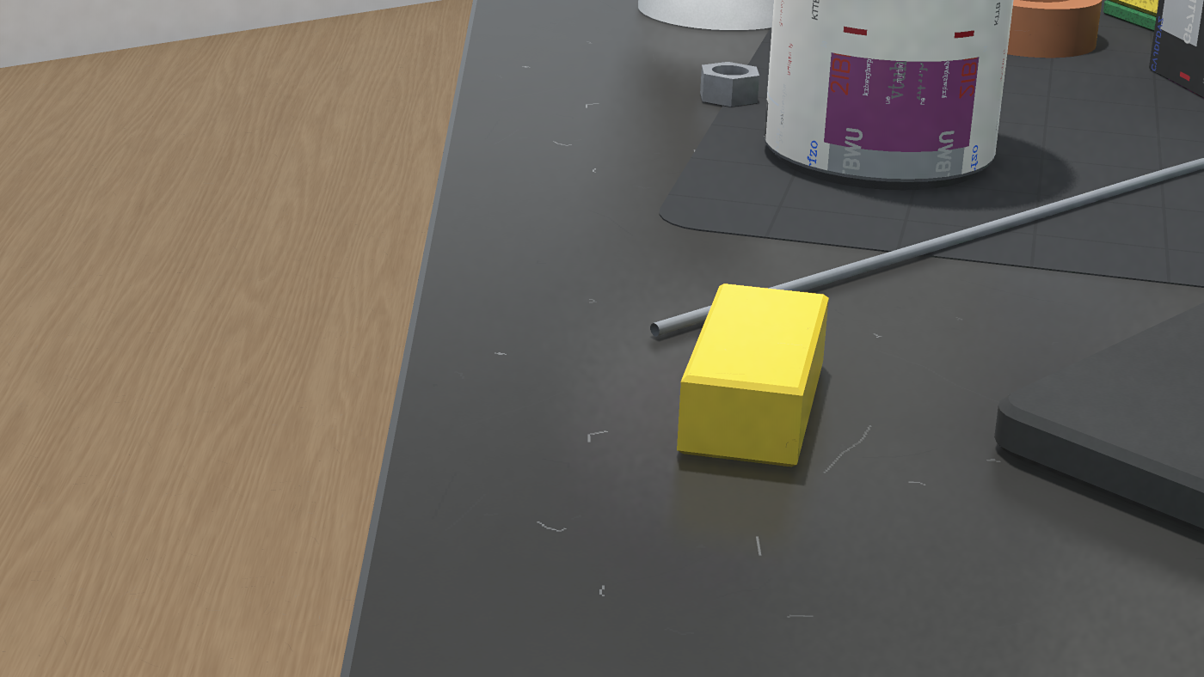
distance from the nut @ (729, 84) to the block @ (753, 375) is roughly 11 inches
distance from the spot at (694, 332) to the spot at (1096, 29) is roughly 13 inches
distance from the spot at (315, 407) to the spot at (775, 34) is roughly 73 inches
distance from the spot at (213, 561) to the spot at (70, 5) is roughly 75 inches
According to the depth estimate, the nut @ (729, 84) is 28 inches from the camera.
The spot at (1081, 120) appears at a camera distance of 29 inches.
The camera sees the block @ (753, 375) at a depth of 18 inches.
